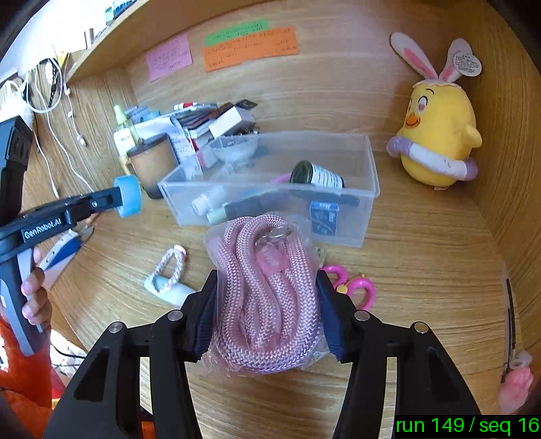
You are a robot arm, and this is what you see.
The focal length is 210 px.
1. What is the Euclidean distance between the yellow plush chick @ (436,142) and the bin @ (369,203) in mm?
163 mm.
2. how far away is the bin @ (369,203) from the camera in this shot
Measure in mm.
166 mm.
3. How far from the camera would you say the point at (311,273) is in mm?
111 mm.
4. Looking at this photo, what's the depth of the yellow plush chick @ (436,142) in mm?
190 mm.
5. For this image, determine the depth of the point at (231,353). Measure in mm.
88 mm.
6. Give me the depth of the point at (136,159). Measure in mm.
314 mm.
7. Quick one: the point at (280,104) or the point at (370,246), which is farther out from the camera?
The point at (280,104).
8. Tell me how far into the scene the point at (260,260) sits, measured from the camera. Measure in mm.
127 mm.
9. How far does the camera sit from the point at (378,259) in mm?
192 mm.
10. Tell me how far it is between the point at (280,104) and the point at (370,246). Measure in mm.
331 mm.
